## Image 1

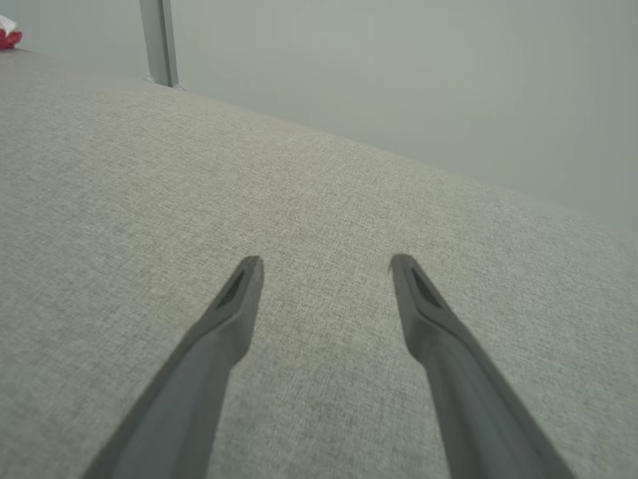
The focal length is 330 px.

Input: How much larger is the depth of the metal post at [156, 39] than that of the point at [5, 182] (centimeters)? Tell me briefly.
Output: 45.3 cm, approximately.
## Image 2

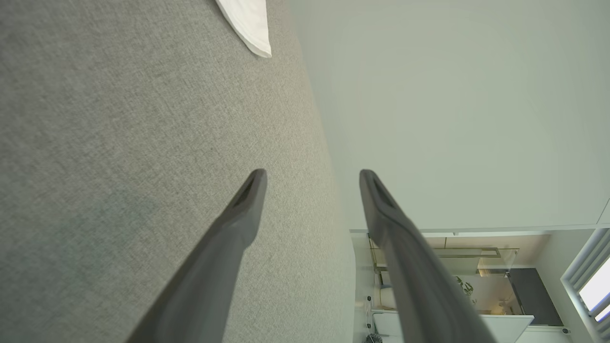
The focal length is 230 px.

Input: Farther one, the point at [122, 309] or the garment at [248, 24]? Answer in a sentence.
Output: The garment at [248, 24] sits farther back.
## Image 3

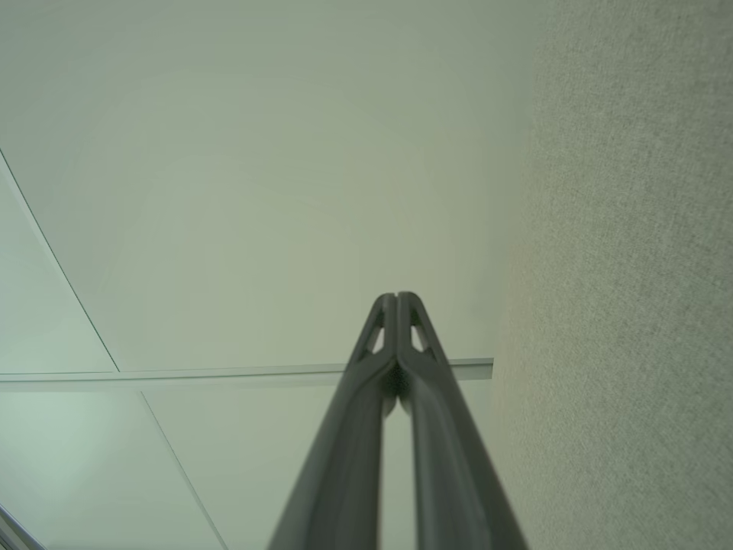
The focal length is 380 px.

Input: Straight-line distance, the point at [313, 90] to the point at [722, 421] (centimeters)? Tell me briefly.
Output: Just about 47.1 cm.
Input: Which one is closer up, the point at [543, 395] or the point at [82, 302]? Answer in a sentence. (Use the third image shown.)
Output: Pretty sure it's the point at [543, 395].
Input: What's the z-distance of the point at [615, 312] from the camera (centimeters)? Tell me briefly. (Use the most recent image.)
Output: Estimated at 17.8 cm.
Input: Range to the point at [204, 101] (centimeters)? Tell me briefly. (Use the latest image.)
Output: Maybe 46.2 cm.
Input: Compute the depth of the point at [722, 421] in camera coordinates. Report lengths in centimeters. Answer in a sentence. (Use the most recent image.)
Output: I'd say 12.5 cm.
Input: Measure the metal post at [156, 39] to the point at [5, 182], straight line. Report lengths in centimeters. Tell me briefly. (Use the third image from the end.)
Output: Approximately 59.4 cm.
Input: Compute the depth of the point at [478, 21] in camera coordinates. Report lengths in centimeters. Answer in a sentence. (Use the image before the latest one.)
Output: I'd estimate 53.0 cm.
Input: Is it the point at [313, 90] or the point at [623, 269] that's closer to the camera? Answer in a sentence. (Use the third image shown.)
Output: I'd say the point at [623, 269].
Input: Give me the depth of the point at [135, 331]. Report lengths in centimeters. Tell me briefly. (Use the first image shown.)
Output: Maybe 12.0 cm.
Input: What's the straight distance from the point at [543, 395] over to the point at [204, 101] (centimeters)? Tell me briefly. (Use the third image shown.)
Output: Roughly 47.9 cm in a straight line.
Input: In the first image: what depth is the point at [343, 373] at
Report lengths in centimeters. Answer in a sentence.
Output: It's about 12.2 cm away.
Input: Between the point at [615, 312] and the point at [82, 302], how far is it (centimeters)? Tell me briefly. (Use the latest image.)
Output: Estimated: 74.9 cm.
